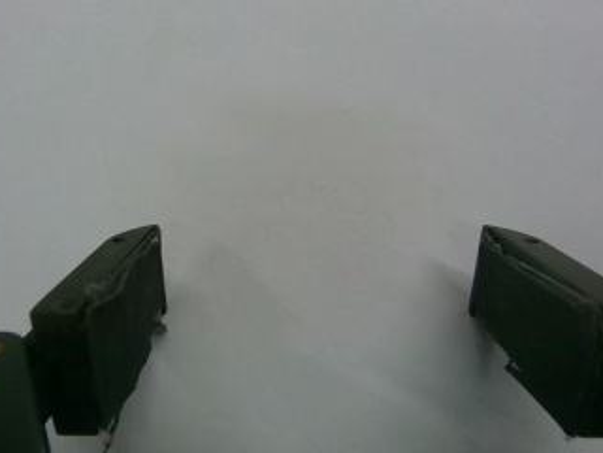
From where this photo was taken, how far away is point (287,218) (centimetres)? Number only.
12.9
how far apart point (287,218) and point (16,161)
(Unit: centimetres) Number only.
9.0
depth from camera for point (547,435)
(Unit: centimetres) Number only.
10.3
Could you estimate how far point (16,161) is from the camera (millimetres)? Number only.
128
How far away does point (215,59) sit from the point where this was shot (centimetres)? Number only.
15.4
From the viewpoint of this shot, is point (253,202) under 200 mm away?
Yes.
